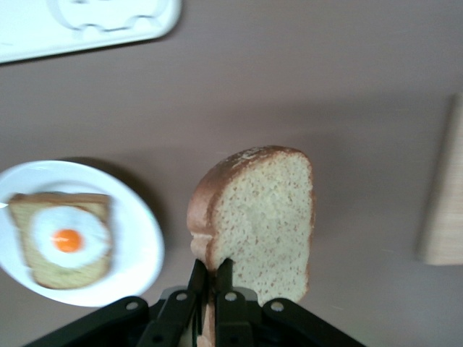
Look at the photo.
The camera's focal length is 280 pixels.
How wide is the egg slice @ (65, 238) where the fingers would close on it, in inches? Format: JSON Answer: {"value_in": 3.8}
